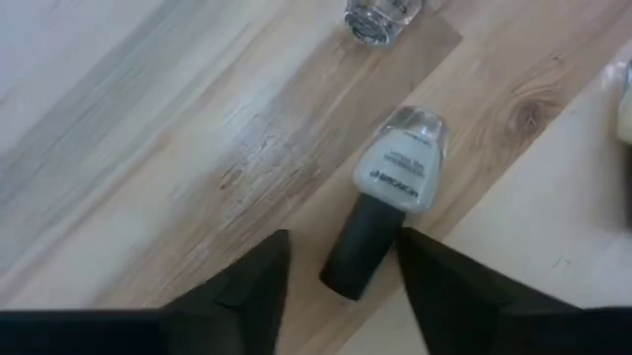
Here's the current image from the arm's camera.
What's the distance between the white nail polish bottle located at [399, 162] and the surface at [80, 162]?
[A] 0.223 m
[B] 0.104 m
B
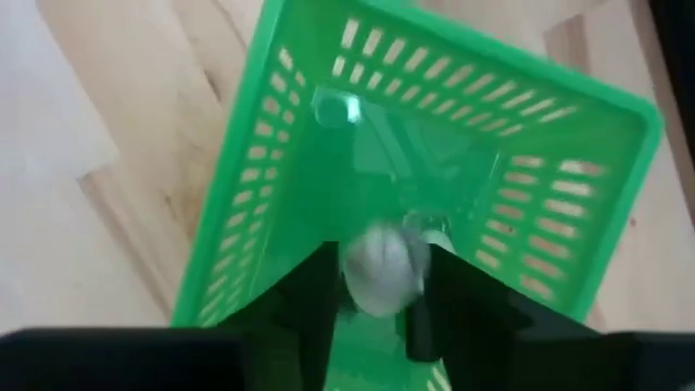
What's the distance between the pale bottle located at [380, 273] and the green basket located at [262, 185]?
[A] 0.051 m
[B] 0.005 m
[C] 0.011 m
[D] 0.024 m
A
